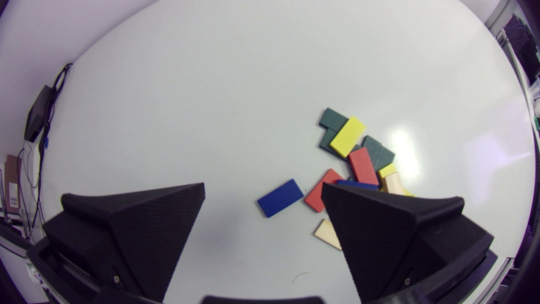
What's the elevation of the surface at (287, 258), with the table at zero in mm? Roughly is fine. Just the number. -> 0
